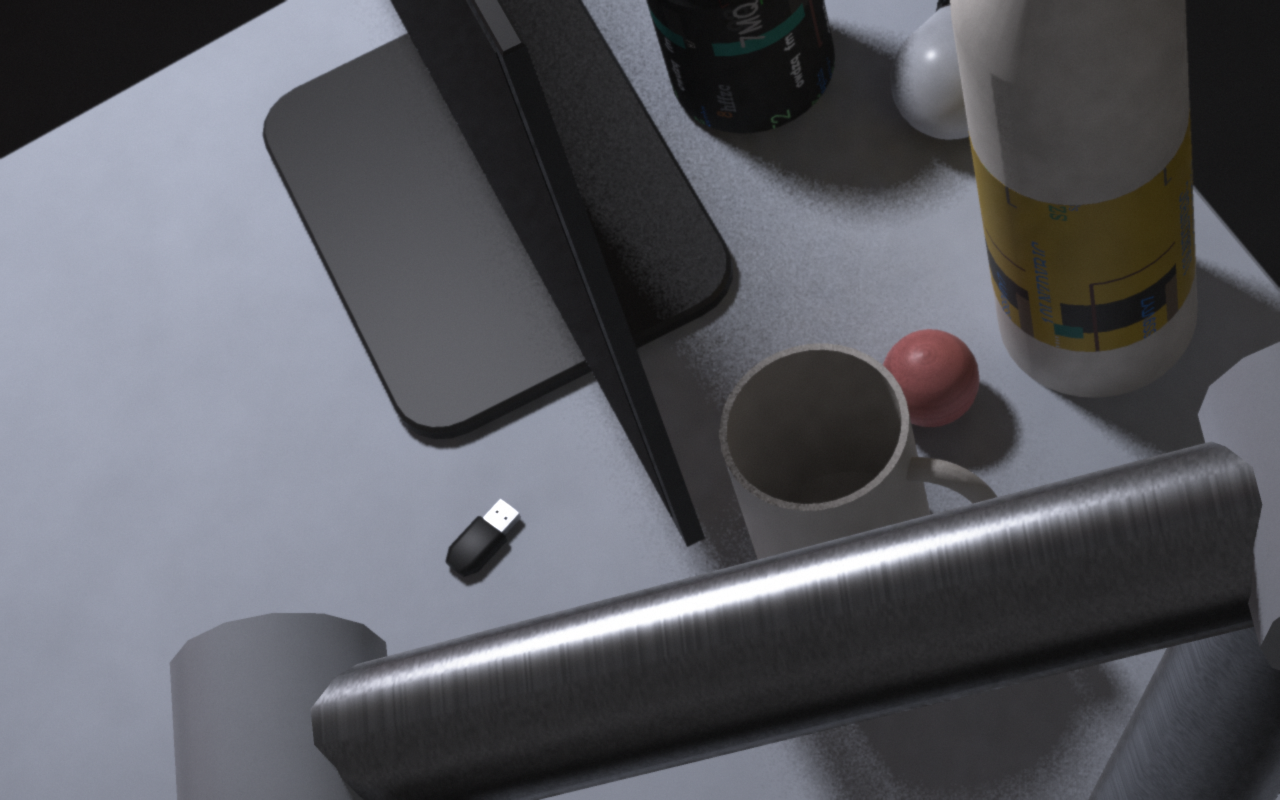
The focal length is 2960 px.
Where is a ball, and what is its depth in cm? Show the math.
Position in the image: (934, 376)
Opposite edges: (915, 332), (956, 418)
Size in pixels = sqrt((956 - 915)^2 + (418 - 332)^2) = 95 px
True size ≈ 4.1 cm
Distance from the camera = focal length * true size / size in pixels = 2960 * 4.1 / 95 = 127.7 cm
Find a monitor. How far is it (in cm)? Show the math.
Position in the image: (454, 241)
Opposite edges: (370, 358), (696, 194)
Size in pixels = sqrt((696 - 370)^2 + (358 - 194)^2) = 365 px
True size ≈ 16.9 cm
Distance from the camera = focal length * true size / size in pixels = 2960 * 16.9 / 365 = 137.1 cm
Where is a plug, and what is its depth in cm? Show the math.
Position in the image: (481, 539)
Opposite edges: (454, 569), (511, 507)
Size in pixels = sqrt((511 - 454)^2 + (569 - 507)^2) = 84 px
True size ≈ 3.8 cm
Distance from the camera = focal length * true size / size in pixels = 2960 * 3.8 / 84 = 133.9 cm
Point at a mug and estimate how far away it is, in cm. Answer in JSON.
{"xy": [827, 450], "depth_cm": 127.9}
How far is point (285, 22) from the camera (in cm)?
148.5
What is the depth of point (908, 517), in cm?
121.4
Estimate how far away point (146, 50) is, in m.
2.279
